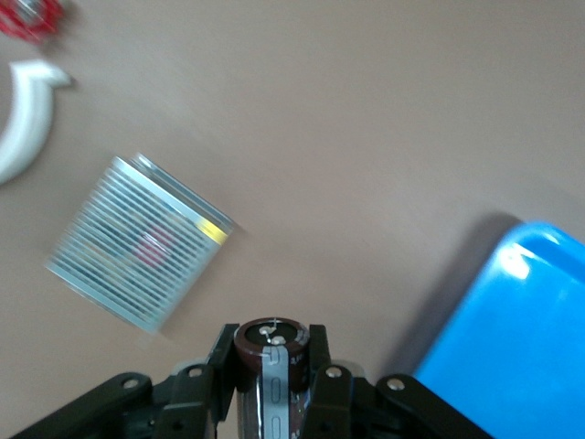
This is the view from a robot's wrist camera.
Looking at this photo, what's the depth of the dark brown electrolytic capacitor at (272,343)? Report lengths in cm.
Roughly 13 cm
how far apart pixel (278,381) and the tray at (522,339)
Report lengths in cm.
Roughly 35 cm
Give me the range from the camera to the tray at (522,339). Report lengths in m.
Roughly 0.36 m
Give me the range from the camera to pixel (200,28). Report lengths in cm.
Roughly 30 cm
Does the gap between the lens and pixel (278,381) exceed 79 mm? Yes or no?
Yes
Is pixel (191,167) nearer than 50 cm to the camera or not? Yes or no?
Yes
